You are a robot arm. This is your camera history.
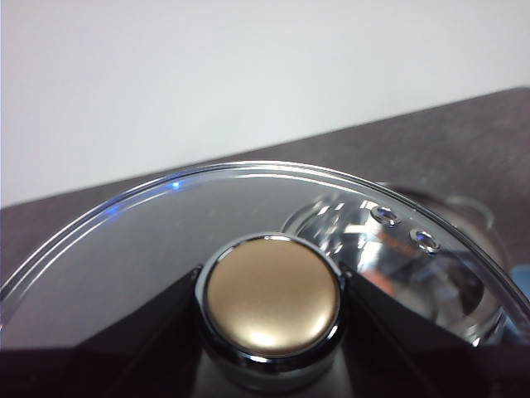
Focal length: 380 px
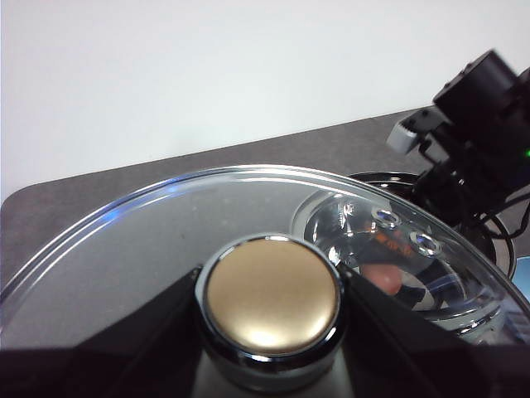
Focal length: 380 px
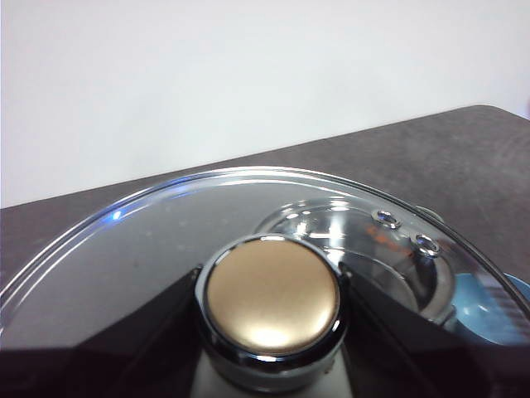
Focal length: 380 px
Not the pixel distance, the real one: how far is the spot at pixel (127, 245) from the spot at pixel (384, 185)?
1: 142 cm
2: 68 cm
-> 2: 68 cm
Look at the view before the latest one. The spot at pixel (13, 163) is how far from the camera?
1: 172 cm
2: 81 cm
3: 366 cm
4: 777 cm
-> 2: 81 cm
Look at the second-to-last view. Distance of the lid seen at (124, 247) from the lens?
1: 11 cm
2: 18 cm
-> 2: 18 cm
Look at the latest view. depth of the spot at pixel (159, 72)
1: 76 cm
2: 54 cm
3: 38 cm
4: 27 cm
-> 1: 76 cm
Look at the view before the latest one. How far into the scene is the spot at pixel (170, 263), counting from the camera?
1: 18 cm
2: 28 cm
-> 1: 18 cm
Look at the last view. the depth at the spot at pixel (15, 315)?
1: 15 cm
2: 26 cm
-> 1: 15 cm
